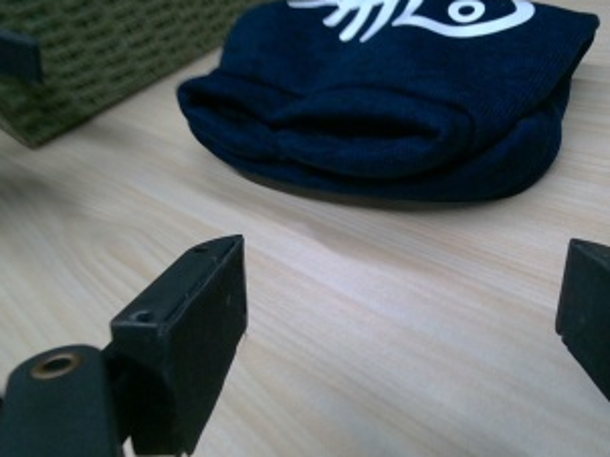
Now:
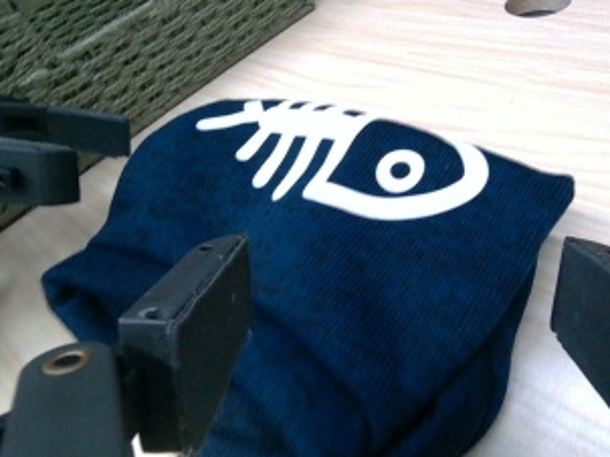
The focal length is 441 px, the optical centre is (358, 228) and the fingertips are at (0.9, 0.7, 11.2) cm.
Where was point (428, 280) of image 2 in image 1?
[498, 63]
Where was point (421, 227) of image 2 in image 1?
[488, 39]
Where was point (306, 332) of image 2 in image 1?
[415, 82]
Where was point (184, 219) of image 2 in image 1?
[288, 56]
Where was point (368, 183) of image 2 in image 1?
[443, 16]
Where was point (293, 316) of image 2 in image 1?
[403, 76]
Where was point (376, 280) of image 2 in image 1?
[460, 66]
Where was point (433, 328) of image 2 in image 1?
[509, 82]
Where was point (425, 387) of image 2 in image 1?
[508, 112]
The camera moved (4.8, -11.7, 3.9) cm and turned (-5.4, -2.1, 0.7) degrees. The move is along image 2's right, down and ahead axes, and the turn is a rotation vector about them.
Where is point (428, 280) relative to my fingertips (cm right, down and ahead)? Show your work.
In image 1: (498, 63)
Lens distortion: small
Without the rotation = (498, 63) rotated by (5.4, 2.1, -0.7) degrees = (520, 9)
Parallax in y = 9 - 280 = -271 px
Pixels from centre = 9 - 228 = -219 px
Depth = (focal length * move down - pixels from centre * move ahead) / parallax = (441 * (-11.7) - (-219) * 3.9) / (-271) = (-5159.7 - (-854.1)) / (-271) = -4305.6 / (-271) = 15.9 cm
Right of the camera = (x - centre x) * depth / focal length = (428 - 358) * 15.9 / 441 = 2.5 cm
Down from the camera = (y - centre y) * depth / focal length = (280 - 228) * 15.9 / 441 = 1.9 cm
Offset = (right, down, depth) - fingertips = (2.5, 1.9, 15.9) - (0.9, 0.7, 11.2) = (1.6, 1.2, 4.7) cm
Would closing now pinch that exact spot? no
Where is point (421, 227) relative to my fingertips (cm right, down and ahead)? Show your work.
In image 1: (488, 39)
Lens distortion: small
Without the rotation = (488, 39) rotated by (5.4, 2.1, -0.7) degrees = (510, -17)
Parallax in y = -17 - 227 = -244 px
Pixels from centre = -17 - 228 = -245 px
Depth = (focal length * move down - pixels from centre * move ahead) / parallax = (441 * (-11.7) - (-245) * 3.9) / (-244) = (-5159.7 - (-955.5)) / (-244) = -4204.2 / (-244) = 17.2 cm
Right of the camera = (x - centre x) * depth / focal length = (421 - 358) * 17.2 / 441 = 2.5 cm
Down from the camera = (y - centre y) * depth / focal length = (227 - 228) * 17.2 / 441 = 0.0 cm
Offset = (right, down, depth) - fingertips = (2.5, 0.0, 17.2) - (0.9, 0.7, 11.2) = (1.6, -0.7, 6.0) cm
Would closing now pinch that exact spot? no
